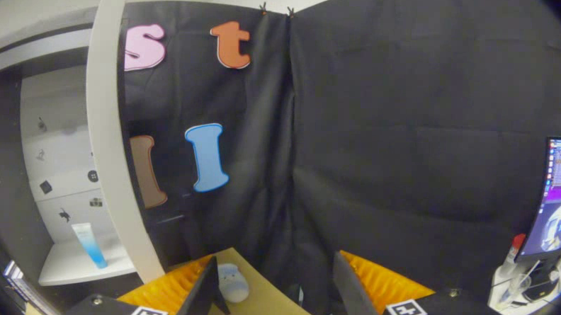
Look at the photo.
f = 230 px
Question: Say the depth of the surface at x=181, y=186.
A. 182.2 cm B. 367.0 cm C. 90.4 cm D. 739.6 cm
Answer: C

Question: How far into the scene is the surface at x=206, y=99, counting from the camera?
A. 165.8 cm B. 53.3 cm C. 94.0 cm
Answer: C

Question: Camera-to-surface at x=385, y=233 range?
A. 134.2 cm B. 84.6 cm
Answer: B

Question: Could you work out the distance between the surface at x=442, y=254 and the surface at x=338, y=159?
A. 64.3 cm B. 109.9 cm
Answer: A

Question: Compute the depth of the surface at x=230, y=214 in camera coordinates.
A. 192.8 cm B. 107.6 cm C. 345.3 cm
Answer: B

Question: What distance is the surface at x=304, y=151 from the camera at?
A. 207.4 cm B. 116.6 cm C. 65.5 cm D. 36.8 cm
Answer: B

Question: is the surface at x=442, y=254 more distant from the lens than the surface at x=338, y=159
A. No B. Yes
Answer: A

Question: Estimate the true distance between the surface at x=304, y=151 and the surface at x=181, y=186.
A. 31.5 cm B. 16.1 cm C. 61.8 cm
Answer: C

